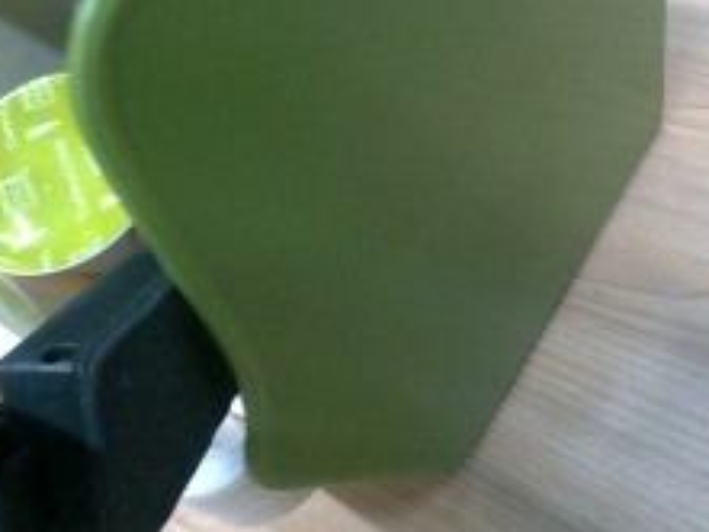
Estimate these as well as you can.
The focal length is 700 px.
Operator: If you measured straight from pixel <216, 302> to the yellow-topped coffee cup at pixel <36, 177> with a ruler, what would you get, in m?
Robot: Approximately 0.119 m
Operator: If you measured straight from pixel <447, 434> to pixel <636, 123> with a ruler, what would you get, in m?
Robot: Approximately 0.098 m
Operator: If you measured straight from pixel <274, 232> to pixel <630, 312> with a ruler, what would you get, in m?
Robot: Approximately 0.115 m
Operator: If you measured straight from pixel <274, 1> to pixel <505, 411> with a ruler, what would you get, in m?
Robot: Approximately 0.118 m
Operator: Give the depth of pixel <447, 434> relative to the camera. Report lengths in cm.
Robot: Approximately 14.2 cm
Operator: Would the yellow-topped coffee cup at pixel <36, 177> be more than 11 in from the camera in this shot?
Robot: No
